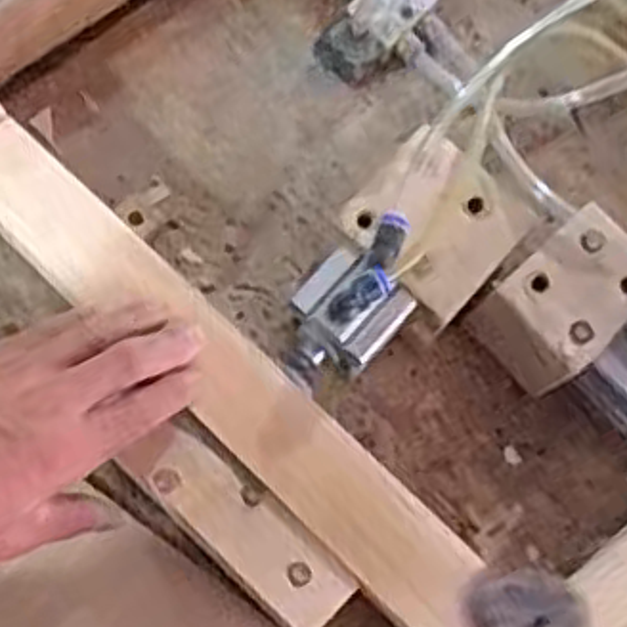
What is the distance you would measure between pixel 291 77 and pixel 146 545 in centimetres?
29.8

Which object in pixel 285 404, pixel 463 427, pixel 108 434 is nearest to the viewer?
pixel 108 434

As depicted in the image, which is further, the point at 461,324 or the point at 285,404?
the point at 461,324

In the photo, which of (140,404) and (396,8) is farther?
(396,8)

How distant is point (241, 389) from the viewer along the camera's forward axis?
1.902ft

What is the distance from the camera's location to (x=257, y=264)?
653 mm

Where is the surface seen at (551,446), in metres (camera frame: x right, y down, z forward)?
(0.138, 0.078, 0.652)

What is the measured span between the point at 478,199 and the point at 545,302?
0.066 meters

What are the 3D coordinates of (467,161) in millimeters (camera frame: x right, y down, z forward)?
(82, -81, 614)

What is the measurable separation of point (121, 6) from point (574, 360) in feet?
1.116

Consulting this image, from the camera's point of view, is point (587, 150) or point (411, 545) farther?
point (587, 150)

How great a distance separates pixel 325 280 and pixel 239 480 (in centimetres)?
11.6

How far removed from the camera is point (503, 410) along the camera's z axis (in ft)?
2.135

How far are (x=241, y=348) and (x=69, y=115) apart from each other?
7.40 inches

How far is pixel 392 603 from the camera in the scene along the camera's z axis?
56.0cm

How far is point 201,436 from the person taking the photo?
573mm

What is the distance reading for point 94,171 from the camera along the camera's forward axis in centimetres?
65.1

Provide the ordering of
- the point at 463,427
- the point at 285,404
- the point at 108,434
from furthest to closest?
the point at 463,427, the point at 285,404, the point at 108,434

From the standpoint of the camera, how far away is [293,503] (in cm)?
57.2

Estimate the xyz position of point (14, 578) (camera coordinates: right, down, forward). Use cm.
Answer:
(-16.2, 14.4, 57.7)

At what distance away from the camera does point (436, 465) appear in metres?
0.637

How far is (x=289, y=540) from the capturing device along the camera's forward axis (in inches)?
22.44

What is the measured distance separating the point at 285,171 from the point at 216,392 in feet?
0.524
